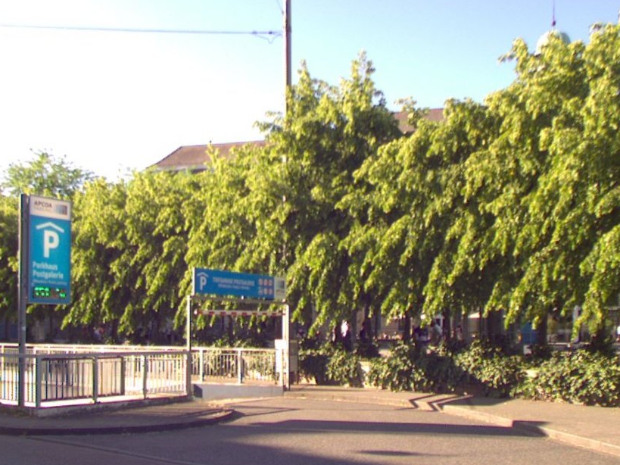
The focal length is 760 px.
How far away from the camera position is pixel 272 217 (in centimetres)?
2013

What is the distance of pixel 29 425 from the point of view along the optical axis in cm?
1189

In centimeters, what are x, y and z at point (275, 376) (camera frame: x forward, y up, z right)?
(2237, -417, -103)

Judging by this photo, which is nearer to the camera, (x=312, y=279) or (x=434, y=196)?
(x=434, y=196)

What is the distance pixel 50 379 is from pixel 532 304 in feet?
31.8

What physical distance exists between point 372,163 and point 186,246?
9.62 meters

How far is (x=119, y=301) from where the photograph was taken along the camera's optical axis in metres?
27.7

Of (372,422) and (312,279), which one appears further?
(312,279)

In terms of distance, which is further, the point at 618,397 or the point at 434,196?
the point at 434,196

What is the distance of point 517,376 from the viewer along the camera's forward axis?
16.3 meters

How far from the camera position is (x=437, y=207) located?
1681 cm

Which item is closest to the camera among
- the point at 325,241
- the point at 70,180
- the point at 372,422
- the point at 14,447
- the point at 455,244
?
the point at 14,447

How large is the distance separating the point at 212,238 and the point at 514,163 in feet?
34.1

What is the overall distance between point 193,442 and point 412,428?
12.4ft

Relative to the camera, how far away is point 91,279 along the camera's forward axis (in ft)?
93.0

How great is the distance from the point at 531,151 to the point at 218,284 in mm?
7024

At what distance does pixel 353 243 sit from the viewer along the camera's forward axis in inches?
722

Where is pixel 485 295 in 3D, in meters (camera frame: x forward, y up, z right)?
(16.72, -1.35, 3.70)

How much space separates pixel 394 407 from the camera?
16162 mm

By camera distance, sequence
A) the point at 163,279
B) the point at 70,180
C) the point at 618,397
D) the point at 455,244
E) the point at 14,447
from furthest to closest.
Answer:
the point at 70,180 > the point at 163,279 > the point at 455,244 > the point at 618,397 > the point at 14,447

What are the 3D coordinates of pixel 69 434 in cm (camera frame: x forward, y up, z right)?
(1122, -305, -376)

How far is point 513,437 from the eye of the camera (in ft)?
37.8

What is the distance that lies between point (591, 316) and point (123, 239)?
1839 cm
